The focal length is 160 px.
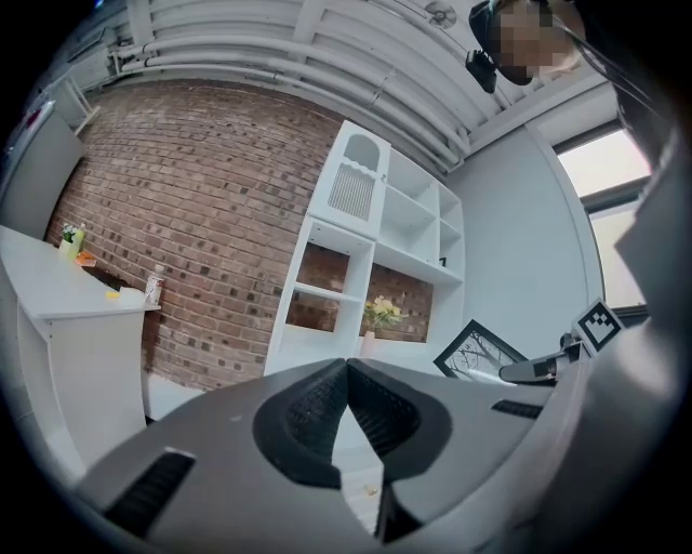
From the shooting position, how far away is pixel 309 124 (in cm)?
95.3

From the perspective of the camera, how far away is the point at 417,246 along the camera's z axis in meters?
0.942

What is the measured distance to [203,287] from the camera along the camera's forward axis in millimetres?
624

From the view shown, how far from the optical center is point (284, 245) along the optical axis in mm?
807

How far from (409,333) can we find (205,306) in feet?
3.977

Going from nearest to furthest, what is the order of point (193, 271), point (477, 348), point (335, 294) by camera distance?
1. point (477, 348)
2. point (335, 294)
3. point (193, 271)

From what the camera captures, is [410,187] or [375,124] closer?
[410,187]

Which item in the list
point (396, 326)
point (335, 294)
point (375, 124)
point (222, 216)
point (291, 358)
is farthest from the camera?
point (375, 124)

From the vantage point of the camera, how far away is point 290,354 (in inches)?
19.66

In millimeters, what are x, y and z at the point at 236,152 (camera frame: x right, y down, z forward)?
(-651, -730, 730)

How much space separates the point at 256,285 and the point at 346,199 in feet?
1.865

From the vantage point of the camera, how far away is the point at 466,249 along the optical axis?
4.064 feet

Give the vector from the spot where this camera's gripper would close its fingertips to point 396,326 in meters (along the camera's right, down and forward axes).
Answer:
(0.329, 0.293, 0.909)

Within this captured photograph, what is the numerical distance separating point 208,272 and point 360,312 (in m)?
0.722

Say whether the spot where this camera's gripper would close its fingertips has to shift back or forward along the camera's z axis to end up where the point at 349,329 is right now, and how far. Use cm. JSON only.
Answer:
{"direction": "forward", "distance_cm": 50.3}

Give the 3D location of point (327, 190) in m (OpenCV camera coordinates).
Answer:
(-0.069, -0.318, 0.583)

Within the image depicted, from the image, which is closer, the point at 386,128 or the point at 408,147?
the point at 386,128

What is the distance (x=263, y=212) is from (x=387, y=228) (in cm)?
73.0

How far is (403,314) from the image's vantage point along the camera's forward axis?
105.5 centimetres

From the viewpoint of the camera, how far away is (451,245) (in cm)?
101.4

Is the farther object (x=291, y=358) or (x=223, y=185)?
(x=223, y=185)

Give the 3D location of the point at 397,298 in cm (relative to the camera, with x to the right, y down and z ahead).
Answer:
(34.7, 16.2, 104.7)

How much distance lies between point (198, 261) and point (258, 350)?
519 millimetres

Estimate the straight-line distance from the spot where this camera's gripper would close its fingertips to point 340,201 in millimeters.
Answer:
595

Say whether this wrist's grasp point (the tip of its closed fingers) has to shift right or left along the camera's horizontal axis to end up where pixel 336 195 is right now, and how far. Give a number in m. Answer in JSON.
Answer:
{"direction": "left", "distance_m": 0.041}

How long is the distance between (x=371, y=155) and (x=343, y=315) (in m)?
0.811

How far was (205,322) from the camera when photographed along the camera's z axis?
23.91 inches
